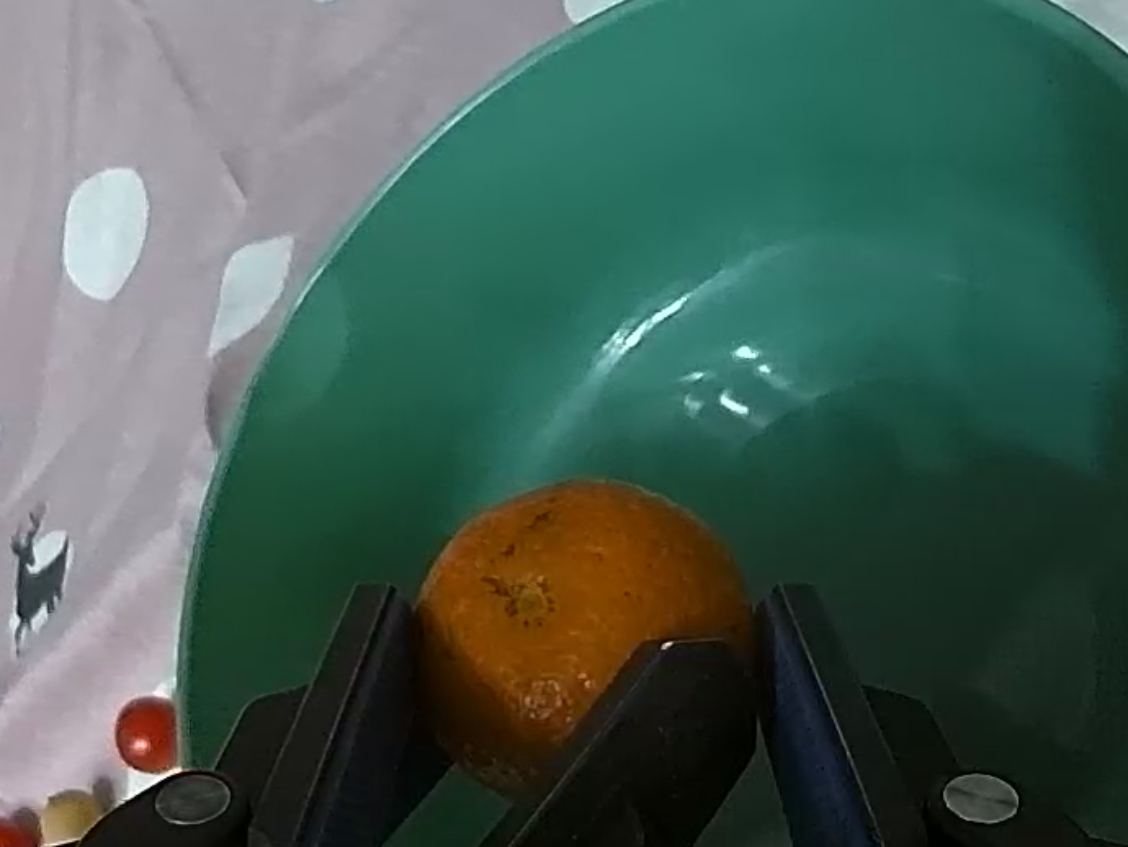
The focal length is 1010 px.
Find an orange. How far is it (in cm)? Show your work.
Location: (541, 597)
Edges: (425, 704), (698, 522)
Apparent size = √((698 − 425)² + (704 − 522)²) = 328 px
True size ≈ 3.8 cm
Depth = focal length × true size ÷ apparent size = 1010 × 3.8 ÷ 328 = 11.7 cm
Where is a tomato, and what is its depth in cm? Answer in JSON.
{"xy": [151, 744], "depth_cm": 29.5}
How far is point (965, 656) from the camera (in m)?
0.17
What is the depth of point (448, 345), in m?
0.24
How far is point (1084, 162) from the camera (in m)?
0.14
